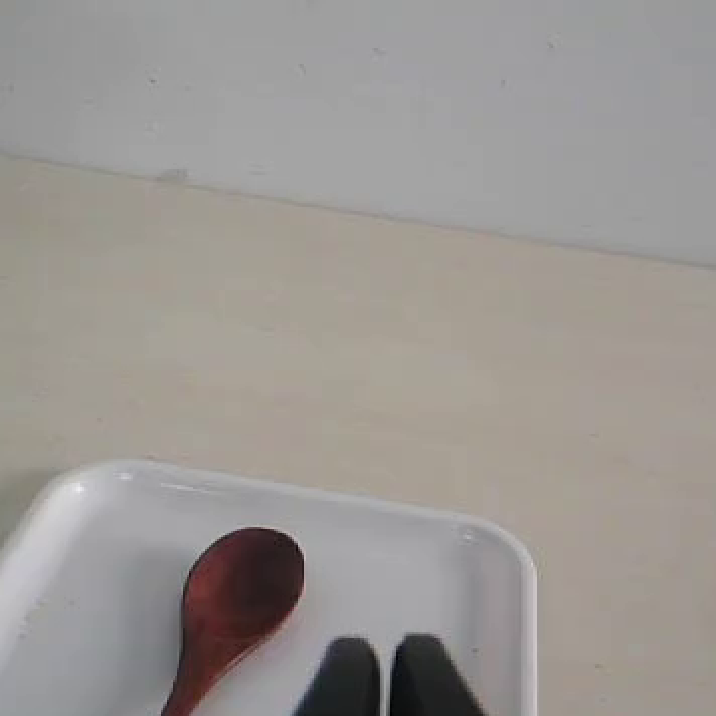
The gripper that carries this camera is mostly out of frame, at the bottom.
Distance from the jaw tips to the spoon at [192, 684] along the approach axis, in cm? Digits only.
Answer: 19
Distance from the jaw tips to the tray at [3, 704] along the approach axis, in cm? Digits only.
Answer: 18
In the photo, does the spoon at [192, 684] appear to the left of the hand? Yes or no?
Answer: Yes
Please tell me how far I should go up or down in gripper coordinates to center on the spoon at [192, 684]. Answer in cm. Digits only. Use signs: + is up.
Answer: -13
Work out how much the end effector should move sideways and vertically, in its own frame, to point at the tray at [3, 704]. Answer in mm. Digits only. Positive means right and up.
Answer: (-130, -128)
